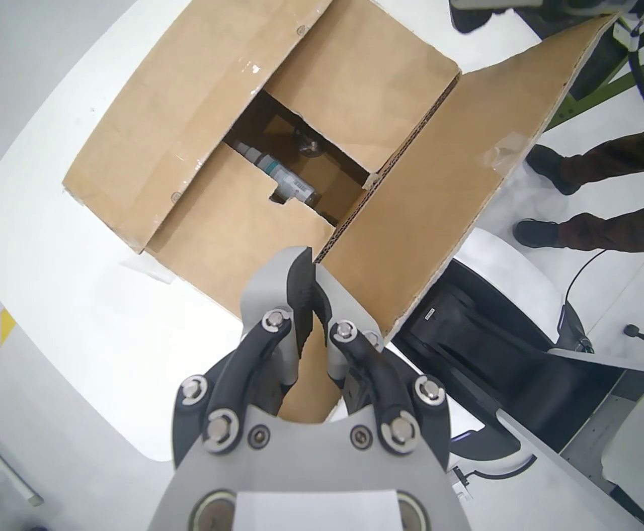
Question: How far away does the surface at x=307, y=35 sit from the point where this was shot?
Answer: approximately 0.216 metres

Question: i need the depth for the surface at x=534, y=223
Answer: approximately 0.939 metres

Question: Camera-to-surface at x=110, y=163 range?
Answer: approximately 0.205 metres

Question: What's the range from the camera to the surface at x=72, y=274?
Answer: approximately 0.374 metres

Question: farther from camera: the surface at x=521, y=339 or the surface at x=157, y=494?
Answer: the surface at x=157, y=494

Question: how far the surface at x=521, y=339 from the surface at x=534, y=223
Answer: approximately 0.624 metres

